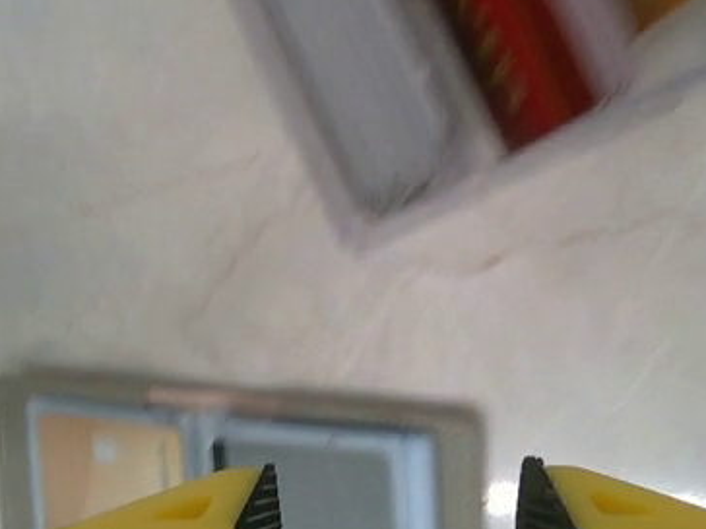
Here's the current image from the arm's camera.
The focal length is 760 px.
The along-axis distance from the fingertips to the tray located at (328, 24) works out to 80 mm.
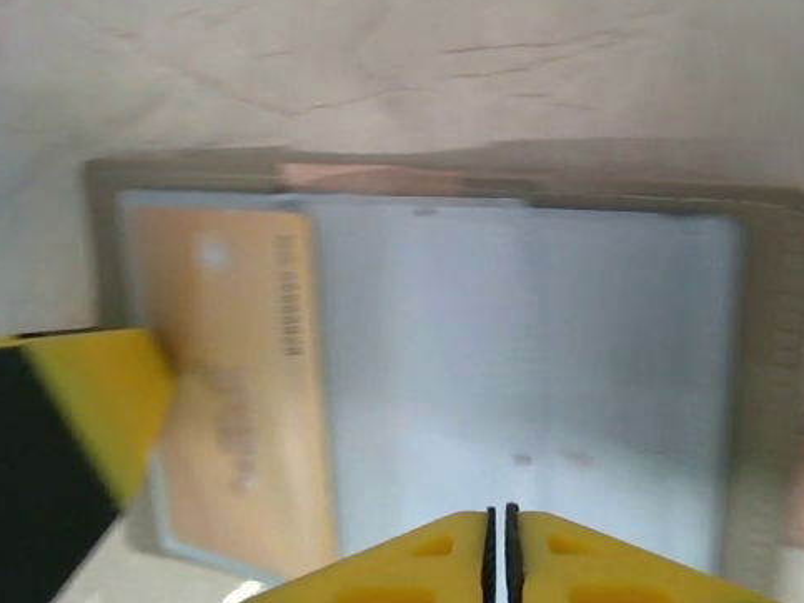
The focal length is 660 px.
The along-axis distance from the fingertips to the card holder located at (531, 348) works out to 37 mm.
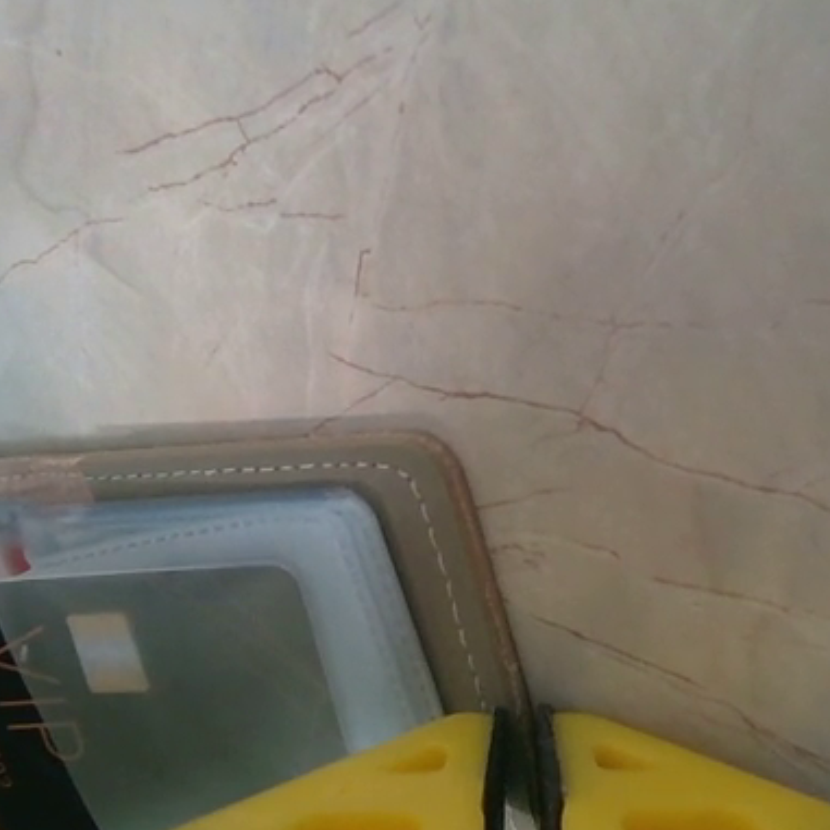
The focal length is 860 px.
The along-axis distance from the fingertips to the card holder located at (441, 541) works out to 6 mm.
